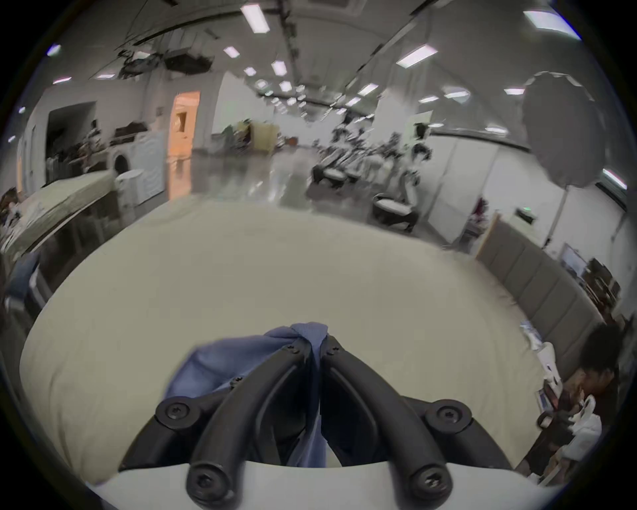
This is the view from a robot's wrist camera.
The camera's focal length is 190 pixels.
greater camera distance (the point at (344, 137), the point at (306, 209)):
point at (344, 137)
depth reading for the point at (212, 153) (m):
5.4
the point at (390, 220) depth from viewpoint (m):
2.5
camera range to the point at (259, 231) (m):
0.7
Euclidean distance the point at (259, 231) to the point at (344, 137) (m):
3.4
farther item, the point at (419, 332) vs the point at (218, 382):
point at (419, 332)
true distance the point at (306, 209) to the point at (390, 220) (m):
1.2
